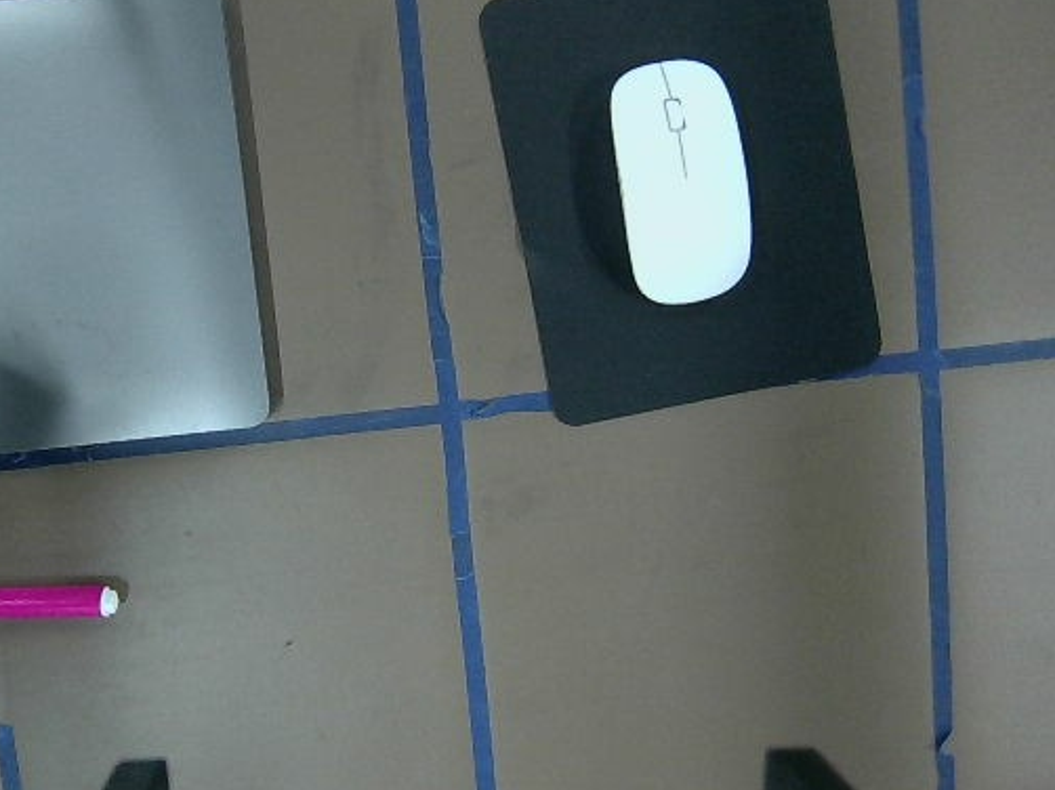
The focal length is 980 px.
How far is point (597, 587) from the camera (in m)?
0.500
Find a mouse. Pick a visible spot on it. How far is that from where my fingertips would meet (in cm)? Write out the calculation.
Where the fingertips would meet: pixel (460, 776), depth ≈ 16.0 cm
Mouse: pixel (681, 162), depth ≈ 45.2 cm
Ahead = object depth − fingertip depth = 45.2 − 16.0 = 29.2 cm
Right of the fingertips ≈ 12.4 cm
Down from the fingertips ≈ -17.9 cm
Straight-line distance = √(ahead² + right² + down²) = √(29.2² + 12.4² + (-17.9)²) = 36.4 cm
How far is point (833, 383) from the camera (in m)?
0.488
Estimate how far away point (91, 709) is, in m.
0.509
